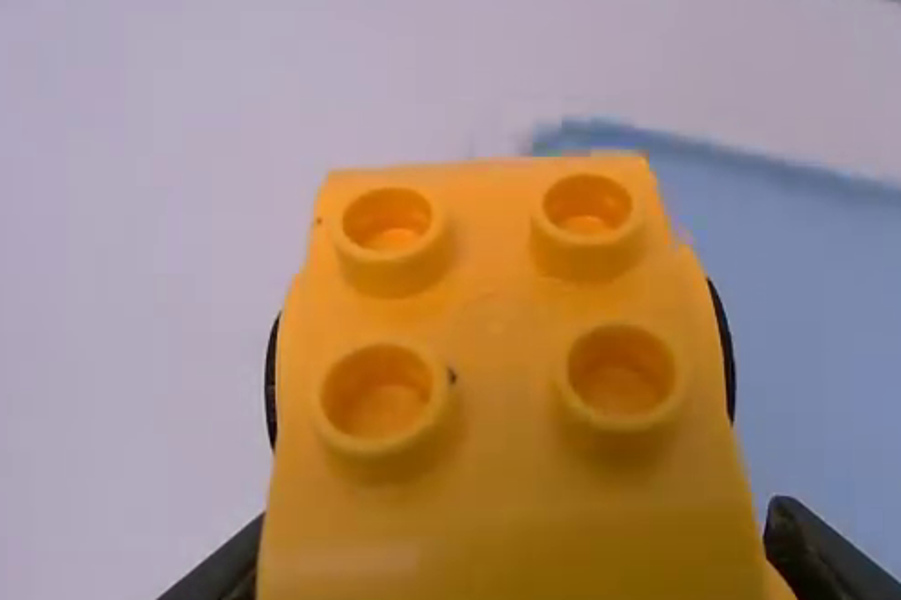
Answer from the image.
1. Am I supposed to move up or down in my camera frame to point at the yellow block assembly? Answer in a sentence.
Shift up, then it points at the yellow block assembly.
